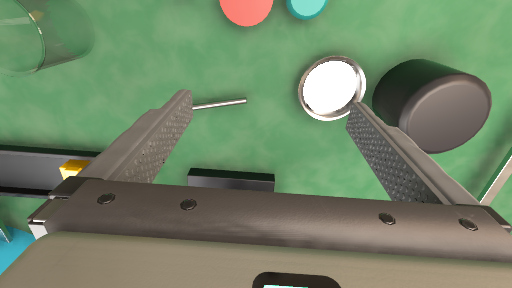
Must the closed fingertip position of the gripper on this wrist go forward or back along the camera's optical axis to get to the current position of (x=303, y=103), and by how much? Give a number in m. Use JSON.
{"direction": "forward", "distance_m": 0.178}

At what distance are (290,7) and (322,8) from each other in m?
0.041

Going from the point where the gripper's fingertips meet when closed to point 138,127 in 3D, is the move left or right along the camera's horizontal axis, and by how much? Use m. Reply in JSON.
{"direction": "left", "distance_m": 0.077}

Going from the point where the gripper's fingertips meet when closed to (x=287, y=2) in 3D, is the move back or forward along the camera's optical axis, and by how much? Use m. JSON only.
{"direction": "forward", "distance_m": 0.111}

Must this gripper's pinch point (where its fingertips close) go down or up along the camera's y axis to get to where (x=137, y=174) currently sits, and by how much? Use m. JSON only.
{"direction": "down", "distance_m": 0.043}

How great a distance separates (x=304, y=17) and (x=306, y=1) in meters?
0.018

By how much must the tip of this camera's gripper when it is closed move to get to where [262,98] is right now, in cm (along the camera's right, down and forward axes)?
(-0.2, -4.5, 19.6)

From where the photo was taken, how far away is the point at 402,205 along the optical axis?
0.259ft

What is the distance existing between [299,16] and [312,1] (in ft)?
0.073

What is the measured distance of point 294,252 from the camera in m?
0.061

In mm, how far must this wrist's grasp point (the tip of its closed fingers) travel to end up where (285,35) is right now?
198

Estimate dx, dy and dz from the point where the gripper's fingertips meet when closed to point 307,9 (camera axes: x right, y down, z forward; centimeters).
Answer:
(5.3, -14.2, 10.9)

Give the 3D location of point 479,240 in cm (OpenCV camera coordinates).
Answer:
(6.1, 2.7, 6.8)

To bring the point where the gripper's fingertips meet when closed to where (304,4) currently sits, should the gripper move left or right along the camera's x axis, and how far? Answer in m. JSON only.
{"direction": "right", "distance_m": 0.049}

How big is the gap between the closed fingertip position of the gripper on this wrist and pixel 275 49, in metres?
0.194

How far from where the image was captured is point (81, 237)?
0.198 feet

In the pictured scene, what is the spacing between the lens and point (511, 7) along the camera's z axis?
32.9 centimetres

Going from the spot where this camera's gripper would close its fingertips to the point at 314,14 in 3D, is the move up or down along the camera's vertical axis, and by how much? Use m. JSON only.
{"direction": "up", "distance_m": 0.137}

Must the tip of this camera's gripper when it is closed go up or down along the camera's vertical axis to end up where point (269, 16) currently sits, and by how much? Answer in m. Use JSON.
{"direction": "up", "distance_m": 0.148}

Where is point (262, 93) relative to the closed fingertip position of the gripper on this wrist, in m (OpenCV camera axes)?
(-0.002, -0.052, 0.192)
